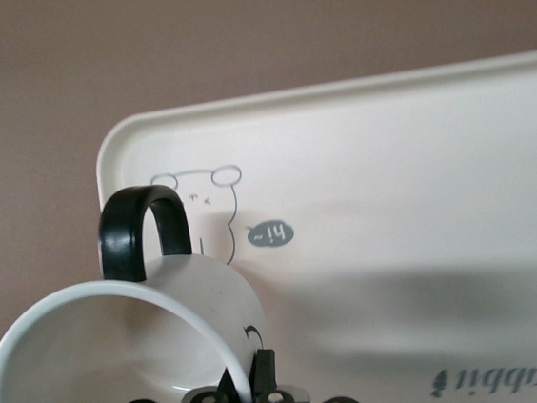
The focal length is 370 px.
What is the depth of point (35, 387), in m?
0.147
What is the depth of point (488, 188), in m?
0.204
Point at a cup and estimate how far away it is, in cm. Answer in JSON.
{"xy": [153, 332], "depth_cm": 18.7}
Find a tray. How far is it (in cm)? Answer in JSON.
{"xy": [394, 211], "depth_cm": 21.3}
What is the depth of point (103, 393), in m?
0.172
